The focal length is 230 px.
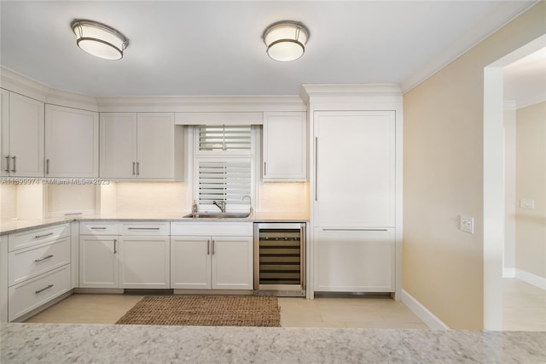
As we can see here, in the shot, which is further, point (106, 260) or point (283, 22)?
point (106, 260)

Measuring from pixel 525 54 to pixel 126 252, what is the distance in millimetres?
4104

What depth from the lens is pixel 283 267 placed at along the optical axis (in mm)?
2836

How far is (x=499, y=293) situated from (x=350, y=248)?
1312 mm

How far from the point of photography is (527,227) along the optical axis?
3223 mm

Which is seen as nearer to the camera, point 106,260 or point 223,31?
point 223,31

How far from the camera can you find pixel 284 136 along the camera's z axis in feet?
10.2

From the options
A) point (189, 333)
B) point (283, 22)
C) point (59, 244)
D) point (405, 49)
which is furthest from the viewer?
point (59, 244)

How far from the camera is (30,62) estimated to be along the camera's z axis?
221 centimetres

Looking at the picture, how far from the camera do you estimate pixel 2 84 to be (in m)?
2.38

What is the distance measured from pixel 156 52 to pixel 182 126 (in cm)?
144

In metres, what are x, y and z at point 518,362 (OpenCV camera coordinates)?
(0.42, 0.31, 0.40)

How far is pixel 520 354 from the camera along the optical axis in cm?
42

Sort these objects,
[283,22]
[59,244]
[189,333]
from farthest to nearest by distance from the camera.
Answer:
[59,244] > [283,22] > [189,333]

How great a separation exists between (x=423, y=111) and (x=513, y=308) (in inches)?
95.9

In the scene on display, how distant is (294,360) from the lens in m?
0.39

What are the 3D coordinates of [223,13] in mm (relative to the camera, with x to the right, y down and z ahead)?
(-339, -1143, 1573)

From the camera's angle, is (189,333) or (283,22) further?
(283,22)

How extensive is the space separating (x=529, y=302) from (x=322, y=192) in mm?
2715

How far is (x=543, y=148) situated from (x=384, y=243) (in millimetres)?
2554

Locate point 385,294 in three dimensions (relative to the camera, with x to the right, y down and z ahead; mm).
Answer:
(1386, 1386, 2865)

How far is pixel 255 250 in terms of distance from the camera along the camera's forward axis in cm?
284

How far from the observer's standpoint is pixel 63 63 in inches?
88.0
